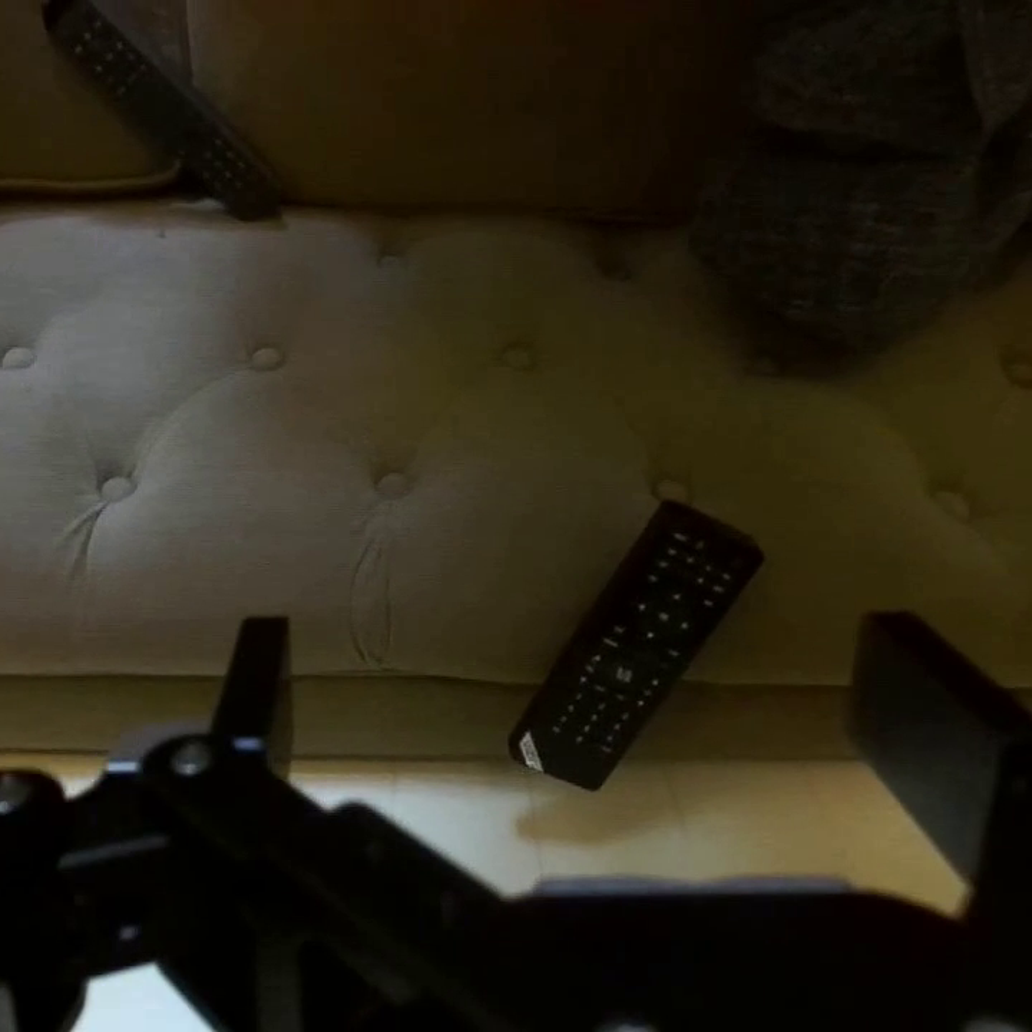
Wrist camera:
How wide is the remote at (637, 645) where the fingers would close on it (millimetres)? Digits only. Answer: 58
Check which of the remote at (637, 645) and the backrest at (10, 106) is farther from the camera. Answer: backrest
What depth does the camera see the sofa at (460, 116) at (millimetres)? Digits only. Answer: 700
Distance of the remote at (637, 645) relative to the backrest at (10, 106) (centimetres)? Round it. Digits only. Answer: 54
